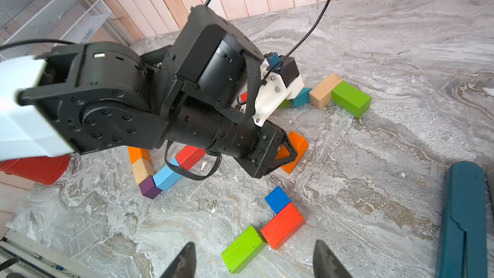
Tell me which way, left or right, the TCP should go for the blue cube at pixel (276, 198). right
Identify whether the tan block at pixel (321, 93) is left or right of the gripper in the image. right
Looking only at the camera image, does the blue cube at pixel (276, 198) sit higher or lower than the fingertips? higher
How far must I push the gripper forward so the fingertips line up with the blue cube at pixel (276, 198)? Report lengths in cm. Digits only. 17.8
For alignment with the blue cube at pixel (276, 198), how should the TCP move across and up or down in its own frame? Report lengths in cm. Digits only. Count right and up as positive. [3.0, -13.0]
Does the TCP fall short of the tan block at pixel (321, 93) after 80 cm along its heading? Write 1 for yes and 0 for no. 0
